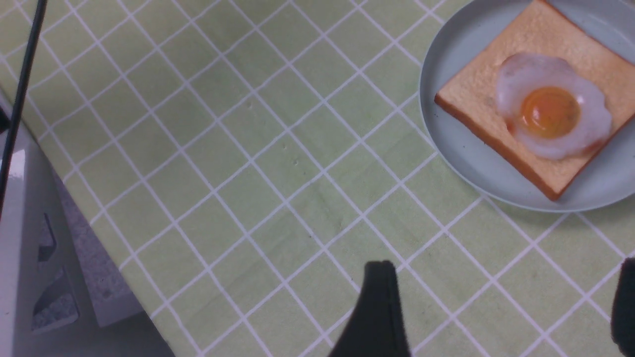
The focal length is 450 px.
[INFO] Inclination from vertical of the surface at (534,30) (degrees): 88
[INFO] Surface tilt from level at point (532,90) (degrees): 8
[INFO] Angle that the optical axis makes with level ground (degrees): 71
